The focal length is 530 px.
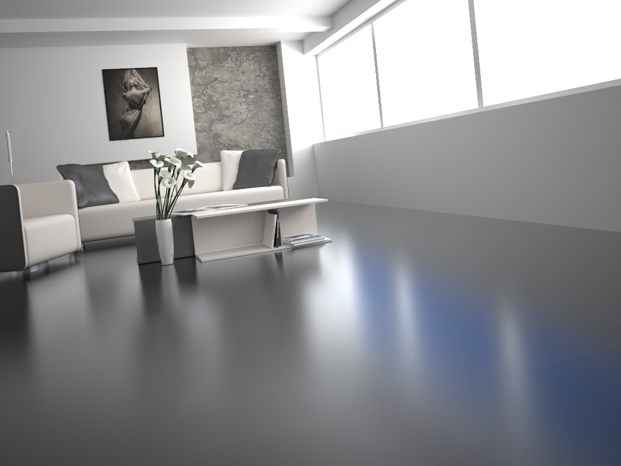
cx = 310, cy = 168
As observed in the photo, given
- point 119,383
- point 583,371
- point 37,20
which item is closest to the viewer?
point 583,371

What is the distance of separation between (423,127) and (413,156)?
1.22 ft

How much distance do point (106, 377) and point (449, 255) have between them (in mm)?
1980

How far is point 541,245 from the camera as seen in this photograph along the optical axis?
120 inches

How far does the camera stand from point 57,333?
2.24 metres

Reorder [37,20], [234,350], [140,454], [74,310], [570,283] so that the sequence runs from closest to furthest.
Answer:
1. [140,454]
2. [234,350]
3. [570,283]
4. [74,310]
5. [37,20]

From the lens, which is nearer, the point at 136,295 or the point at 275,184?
the point at 136,295

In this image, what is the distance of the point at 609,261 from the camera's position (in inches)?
98.9

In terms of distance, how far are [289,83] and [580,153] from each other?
17.8 ft

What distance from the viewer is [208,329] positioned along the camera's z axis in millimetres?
2087

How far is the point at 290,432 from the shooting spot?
122 centimetres

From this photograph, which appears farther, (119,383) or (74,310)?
(74,310)

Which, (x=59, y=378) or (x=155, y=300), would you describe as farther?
(x=155, y=300)

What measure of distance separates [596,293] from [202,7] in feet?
17.4

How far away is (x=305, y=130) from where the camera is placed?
8369 millimetres

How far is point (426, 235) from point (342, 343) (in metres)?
2.18

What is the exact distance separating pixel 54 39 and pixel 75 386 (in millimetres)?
6322

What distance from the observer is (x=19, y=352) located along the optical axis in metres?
2.03

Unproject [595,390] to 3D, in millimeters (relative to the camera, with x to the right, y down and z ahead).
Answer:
(681, 530, 1277)

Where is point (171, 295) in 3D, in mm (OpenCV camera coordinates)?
(-711, 648, 2726)

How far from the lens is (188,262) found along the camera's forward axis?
3.69 m

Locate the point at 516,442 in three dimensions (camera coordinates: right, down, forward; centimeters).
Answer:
(42, 56, 109)

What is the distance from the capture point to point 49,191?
14.6 feet
